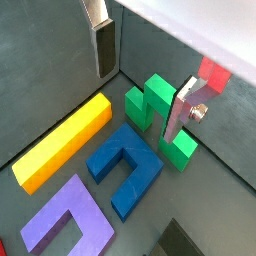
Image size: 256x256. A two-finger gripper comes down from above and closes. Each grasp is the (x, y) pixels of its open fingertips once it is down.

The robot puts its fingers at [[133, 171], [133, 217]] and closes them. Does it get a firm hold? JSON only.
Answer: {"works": false, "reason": "finger_hits_object"}

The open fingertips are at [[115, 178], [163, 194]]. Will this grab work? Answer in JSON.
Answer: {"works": true}

